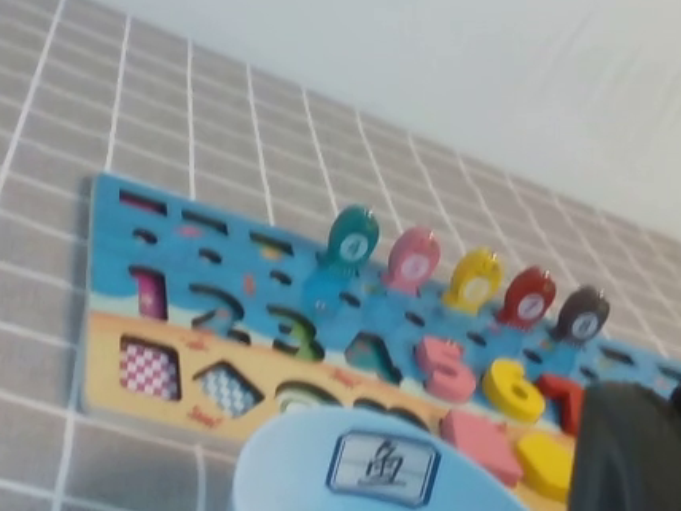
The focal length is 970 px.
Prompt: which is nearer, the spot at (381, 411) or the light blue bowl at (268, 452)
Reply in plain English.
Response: The light blue bowl at (268, 452) is in front.

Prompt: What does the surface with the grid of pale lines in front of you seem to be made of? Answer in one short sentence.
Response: It seems to be made of tiles with pale grout lines between them.

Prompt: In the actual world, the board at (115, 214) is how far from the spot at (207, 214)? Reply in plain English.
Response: My estimate is 61mm.

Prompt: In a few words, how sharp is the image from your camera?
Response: Soft and slightly blurry

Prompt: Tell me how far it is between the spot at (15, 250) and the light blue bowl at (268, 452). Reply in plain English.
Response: Approximately 172mm.

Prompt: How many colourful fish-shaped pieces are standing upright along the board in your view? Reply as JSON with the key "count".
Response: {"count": 5}

